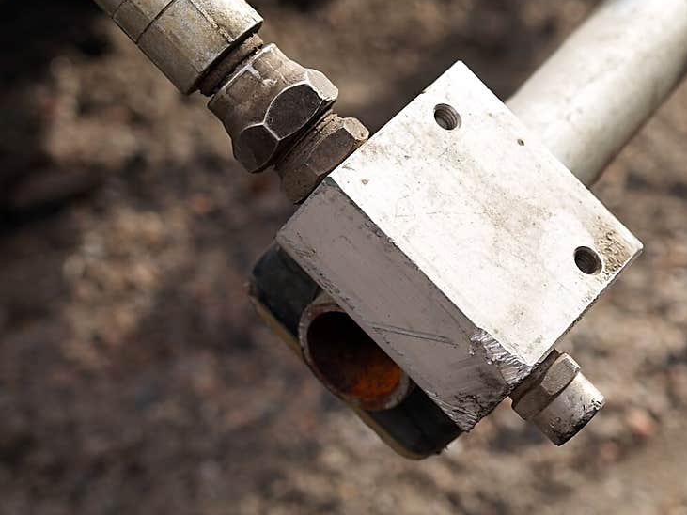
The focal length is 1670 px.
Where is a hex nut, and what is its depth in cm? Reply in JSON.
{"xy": [270, 105], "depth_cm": 36.7}
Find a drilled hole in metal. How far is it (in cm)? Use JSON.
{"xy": [352, 362], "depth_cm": 39.0}
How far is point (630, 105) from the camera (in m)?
0.421
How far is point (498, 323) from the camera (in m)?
0.348
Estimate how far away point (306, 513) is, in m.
0.591
